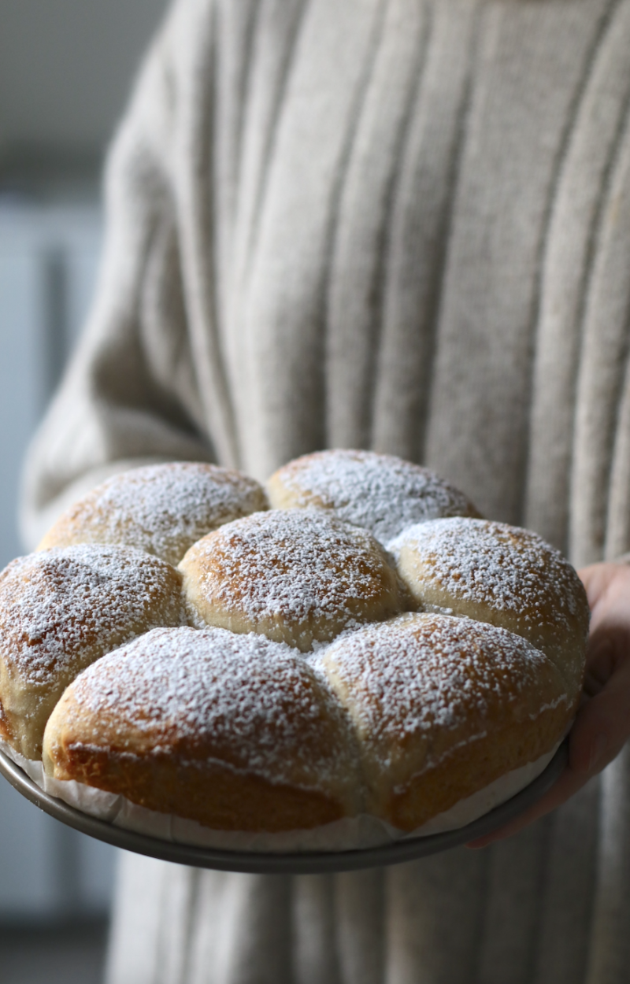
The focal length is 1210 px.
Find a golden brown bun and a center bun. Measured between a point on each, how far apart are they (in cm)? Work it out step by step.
Golden brown bun: pixel (209, 731), depth: about 41.7 cm
Center bun: pixel (290, 578), depth: about 47.5 cm
Offset in the image plane: about 5.6 cm
Depth offset = 47.5 - 41.7 = 5.8 cm
Total distance = sqrt(offset in the image plane^2 + depth offset^2) = sqrt(5.6^2 + 5.8^2) = 8.1 cm
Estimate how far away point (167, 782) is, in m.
0.418
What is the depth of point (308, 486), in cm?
55.4
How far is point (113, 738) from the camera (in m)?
0.423
